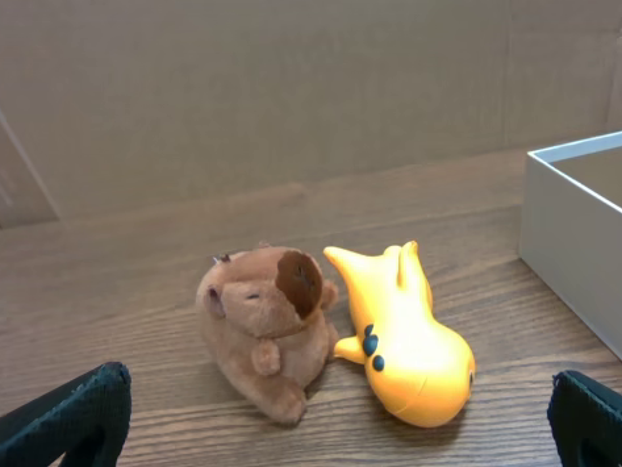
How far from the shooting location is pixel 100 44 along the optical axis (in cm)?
53.4

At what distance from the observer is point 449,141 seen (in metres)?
0.581

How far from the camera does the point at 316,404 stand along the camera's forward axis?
0.288 m

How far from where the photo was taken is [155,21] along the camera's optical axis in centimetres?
51.7

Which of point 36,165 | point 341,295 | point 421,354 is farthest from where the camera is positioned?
point 36,165

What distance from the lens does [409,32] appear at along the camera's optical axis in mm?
510

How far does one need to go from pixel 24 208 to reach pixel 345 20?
54.1 centimetres

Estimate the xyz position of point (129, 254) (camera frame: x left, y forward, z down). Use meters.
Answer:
(0.216, 0.529, 0.025)

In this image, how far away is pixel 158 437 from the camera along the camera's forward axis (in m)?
0.292

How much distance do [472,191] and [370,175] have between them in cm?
14.8

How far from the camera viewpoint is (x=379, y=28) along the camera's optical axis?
509mm

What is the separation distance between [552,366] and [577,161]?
170 millimetres

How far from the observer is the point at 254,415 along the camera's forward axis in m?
0.291

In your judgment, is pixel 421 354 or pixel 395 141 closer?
pixel 421 354

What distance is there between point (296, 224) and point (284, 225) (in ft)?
0.047

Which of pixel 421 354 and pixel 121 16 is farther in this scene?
pixel 121 16

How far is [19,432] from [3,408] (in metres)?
0.358

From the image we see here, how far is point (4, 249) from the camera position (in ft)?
2.027

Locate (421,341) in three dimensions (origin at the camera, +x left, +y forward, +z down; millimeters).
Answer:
(-63, 238, 61)

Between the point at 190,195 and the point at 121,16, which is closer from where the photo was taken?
the point at 121,16

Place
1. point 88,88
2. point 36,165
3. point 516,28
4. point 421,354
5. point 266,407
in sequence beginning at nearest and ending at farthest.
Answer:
point 421,354, point 266,407, point 516,28, point 88,88, point 36,165

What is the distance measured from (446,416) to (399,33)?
1.462 feet

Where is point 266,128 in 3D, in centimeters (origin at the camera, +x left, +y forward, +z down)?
(5.9, 58.0, -14.1)
